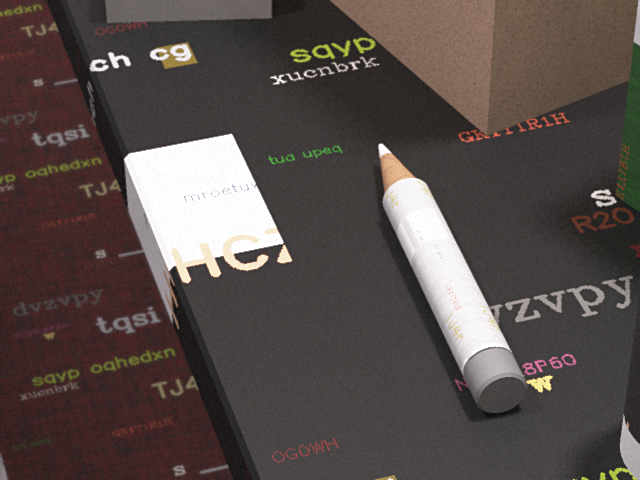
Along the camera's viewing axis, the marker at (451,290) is 0.7 meters out.
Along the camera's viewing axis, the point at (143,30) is 0.8 meters out.
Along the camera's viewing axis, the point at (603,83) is 0.8 meters out.
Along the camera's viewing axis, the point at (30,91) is 2.0 meters out.
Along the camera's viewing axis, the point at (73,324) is 1.7 meters out.
